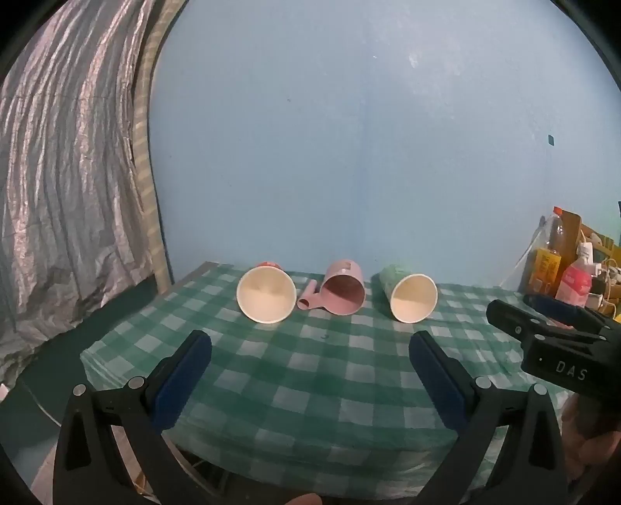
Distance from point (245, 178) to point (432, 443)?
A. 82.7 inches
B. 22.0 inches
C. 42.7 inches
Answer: B.
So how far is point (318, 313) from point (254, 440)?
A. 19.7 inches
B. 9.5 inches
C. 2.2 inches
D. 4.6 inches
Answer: B.
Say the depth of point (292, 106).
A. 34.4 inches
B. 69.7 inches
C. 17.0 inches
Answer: C.
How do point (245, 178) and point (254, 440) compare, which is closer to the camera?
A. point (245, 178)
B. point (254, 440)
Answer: B.
